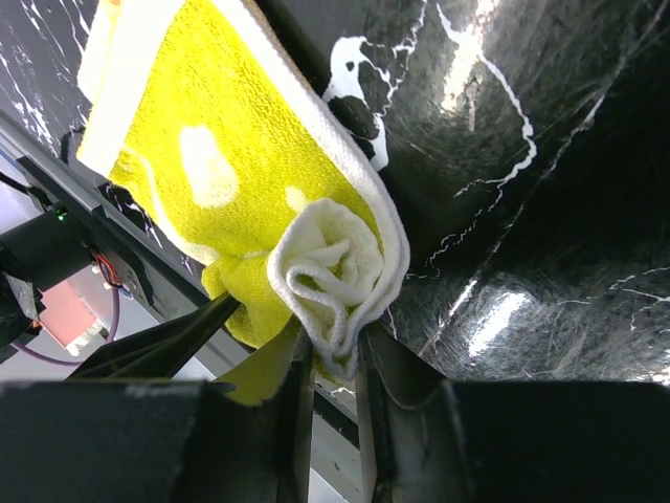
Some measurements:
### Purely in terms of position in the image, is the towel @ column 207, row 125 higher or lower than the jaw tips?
Higher

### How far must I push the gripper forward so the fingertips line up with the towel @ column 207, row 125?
~0.044 metres

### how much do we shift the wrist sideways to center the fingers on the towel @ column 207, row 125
Left: 0.043 metres

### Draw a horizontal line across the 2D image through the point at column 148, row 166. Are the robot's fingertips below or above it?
Below

